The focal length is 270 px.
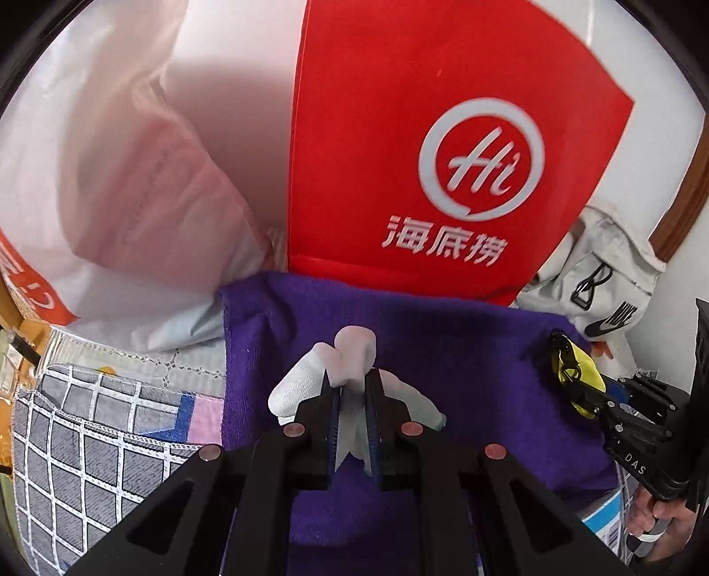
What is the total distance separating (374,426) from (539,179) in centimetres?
17.8

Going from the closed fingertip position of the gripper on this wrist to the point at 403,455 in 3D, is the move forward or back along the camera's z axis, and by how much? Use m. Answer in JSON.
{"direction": "back", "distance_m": 0.061}

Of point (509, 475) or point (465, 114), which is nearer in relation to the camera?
point (509, 475)

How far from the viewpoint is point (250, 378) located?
15.7 centimetres

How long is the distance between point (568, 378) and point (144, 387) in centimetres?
34.9

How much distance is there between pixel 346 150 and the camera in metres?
0.131

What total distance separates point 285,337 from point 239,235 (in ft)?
0.264

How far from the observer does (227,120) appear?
7.29 inches

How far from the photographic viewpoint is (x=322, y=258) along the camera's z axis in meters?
0.201

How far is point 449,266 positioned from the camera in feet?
0.661

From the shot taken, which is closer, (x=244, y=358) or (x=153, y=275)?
(x=153, y=275)

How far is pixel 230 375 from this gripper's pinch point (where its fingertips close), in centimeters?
8.1

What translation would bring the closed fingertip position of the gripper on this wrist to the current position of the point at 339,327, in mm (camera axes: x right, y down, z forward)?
(-8, -20, 83)

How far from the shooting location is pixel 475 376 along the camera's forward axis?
0.219 metres

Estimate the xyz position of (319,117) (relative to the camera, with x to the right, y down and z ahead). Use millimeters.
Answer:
(-16, -98, 115)

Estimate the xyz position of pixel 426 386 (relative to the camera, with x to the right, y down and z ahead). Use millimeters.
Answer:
(61, 63, 207)

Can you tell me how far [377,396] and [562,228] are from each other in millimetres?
204

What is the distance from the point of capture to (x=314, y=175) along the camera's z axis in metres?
0.145

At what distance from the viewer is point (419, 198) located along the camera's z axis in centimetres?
15.4

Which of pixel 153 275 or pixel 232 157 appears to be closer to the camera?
pixel 153 275

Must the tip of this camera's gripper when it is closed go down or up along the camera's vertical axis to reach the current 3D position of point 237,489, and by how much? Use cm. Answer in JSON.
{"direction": "down", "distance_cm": 1.9}

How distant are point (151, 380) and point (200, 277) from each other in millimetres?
98

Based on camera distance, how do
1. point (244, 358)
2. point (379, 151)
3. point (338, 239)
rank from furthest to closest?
point (338, 239) → point (244, 358) → point (379, 151)

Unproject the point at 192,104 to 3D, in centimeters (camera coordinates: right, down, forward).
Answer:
(-14.4, -18.6, 16.5)

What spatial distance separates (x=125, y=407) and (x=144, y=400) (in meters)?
0.020

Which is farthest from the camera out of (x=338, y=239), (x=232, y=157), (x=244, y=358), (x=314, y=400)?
(x=232, y=157)

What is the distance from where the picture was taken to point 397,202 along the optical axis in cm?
15.8
